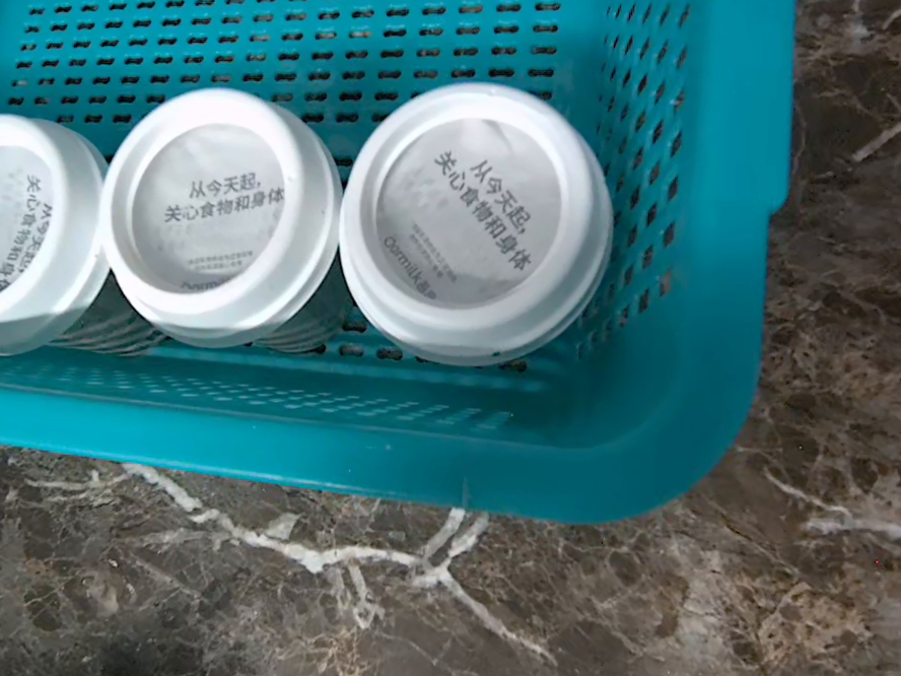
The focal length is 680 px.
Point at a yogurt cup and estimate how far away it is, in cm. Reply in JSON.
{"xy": [479, 197], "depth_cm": 18.9}
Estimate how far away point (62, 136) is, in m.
0.216
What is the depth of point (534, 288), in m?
0.171
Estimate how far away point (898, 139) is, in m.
0.233
